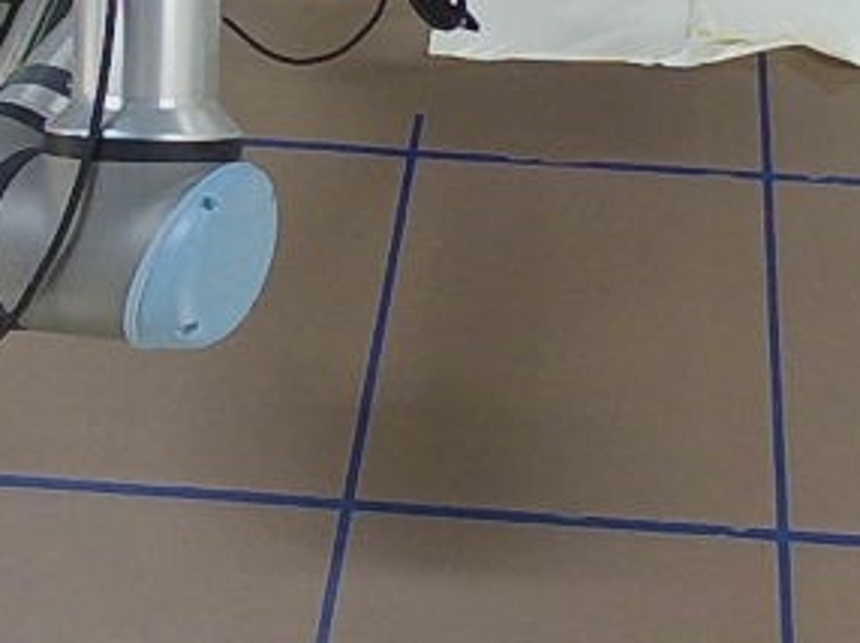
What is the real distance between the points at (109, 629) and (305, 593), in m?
0.17
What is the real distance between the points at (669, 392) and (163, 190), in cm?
59.1
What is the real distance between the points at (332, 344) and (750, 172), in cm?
49.1
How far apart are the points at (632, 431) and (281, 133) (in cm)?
52.7
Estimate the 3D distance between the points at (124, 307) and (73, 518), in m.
0.47
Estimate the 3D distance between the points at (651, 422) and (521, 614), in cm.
21.6
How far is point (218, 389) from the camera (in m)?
1.09
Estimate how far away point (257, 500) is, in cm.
102.4
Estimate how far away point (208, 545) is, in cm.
100.0
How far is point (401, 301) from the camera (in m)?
1.15
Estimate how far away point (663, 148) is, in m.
1.26
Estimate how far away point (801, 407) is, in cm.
108.0
